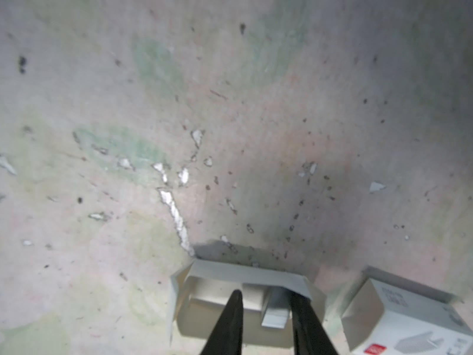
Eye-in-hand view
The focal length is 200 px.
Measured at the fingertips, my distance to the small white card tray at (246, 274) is 15 mm.
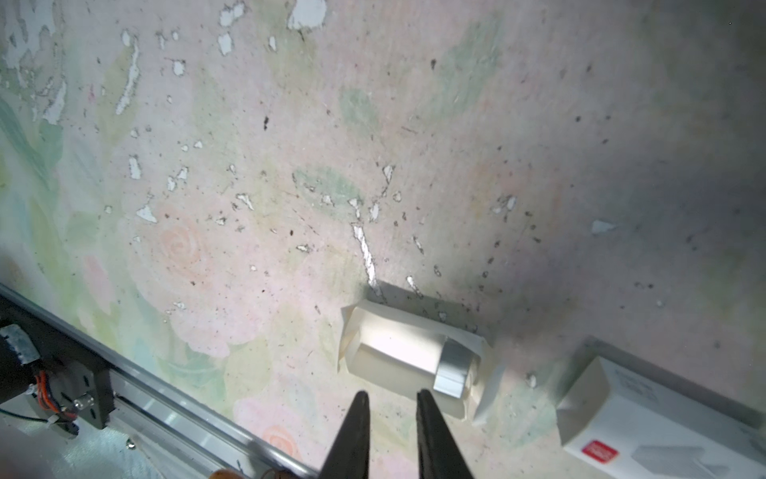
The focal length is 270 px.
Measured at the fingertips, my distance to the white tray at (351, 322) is 40 mm.
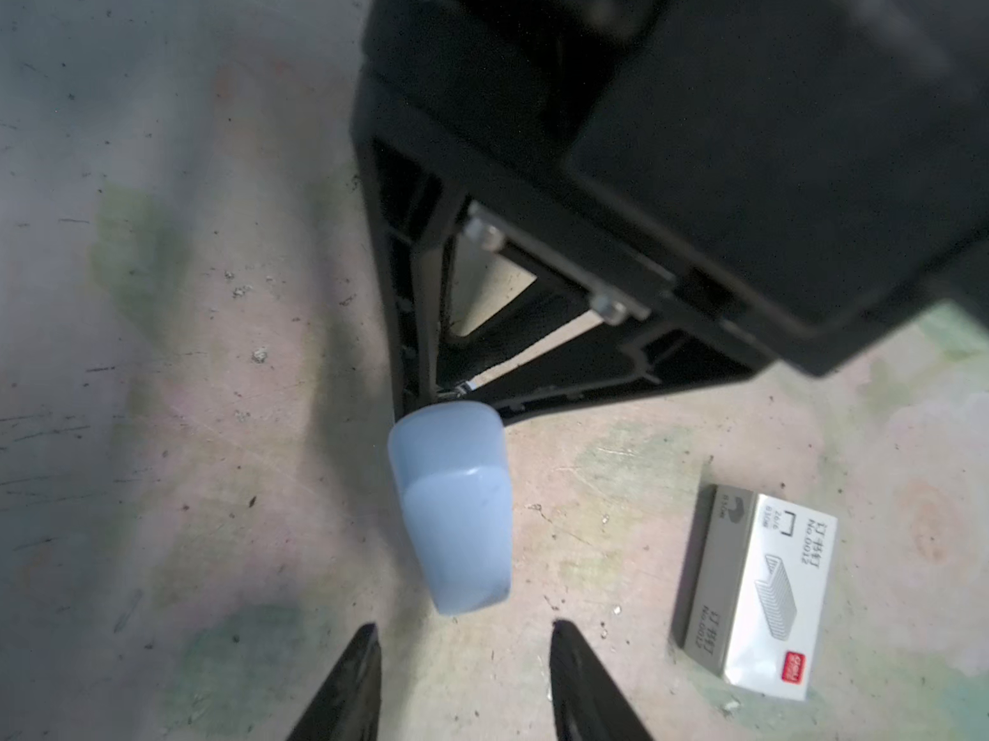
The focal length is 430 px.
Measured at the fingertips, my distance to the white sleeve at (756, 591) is 98 mm.
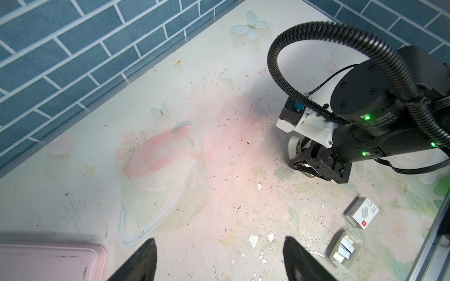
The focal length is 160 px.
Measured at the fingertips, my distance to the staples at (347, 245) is 350 mm.
